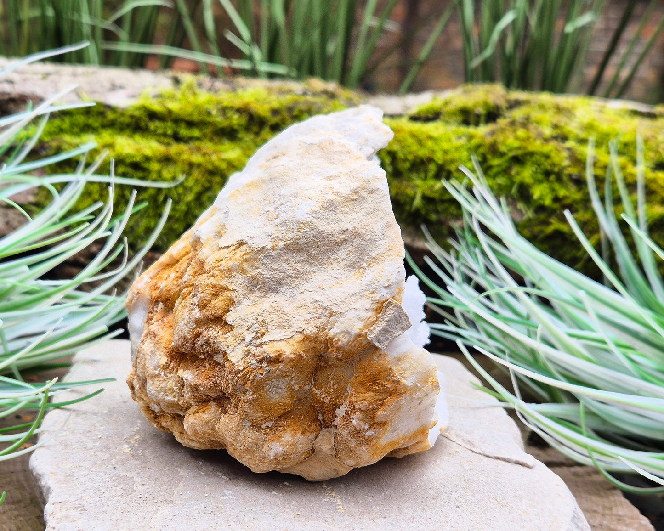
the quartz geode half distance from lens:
263 mm
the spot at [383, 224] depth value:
269 mm
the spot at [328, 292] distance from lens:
263 mm
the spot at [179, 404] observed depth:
276 mm
